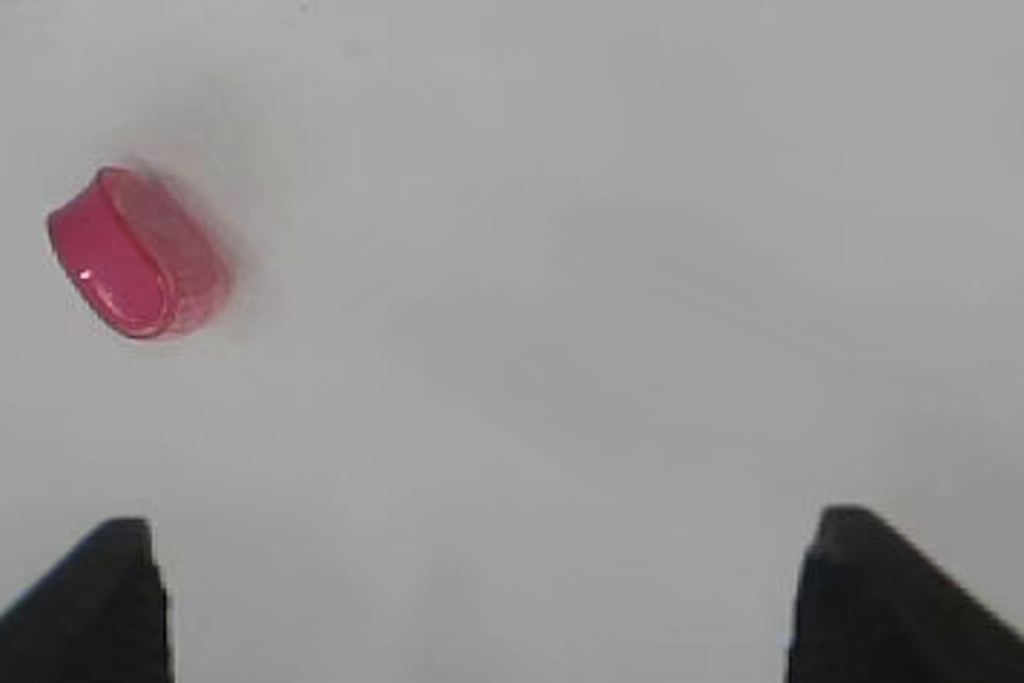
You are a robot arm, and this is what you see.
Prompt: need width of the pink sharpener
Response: roughly 3.8 cm

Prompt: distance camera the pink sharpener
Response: roughly 29.8 cm

